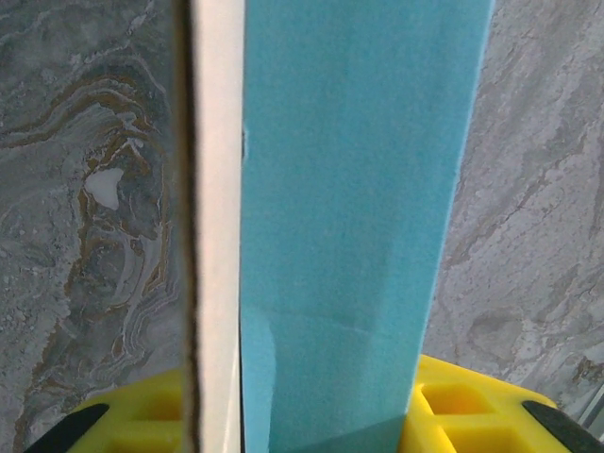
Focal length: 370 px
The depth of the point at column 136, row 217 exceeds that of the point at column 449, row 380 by 11.6 cm.
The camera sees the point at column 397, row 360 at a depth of 6.0 cm.
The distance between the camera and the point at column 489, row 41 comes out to 15.9 cm.
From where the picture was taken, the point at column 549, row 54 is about 15.7 cm away.
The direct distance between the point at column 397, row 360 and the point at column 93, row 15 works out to 18.2 cm.
